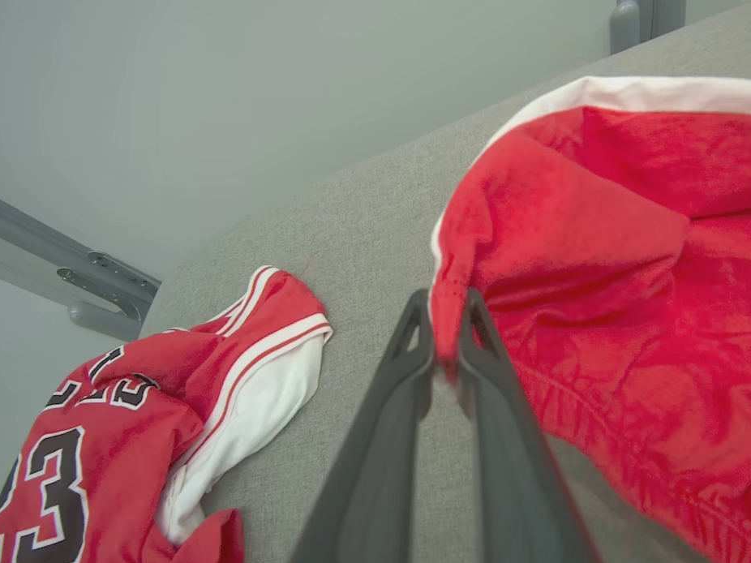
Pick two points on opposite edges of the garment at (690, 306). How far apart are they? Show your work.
Physical span ≈ 16.3 cm
Endpoints: (690, 78), (690, 543)
Span in the image = 543 - 78 = 465 px
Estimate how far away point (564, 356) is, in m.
0.168
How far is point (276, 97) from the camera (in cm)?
55.7
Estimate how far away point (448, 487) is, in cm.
18.6
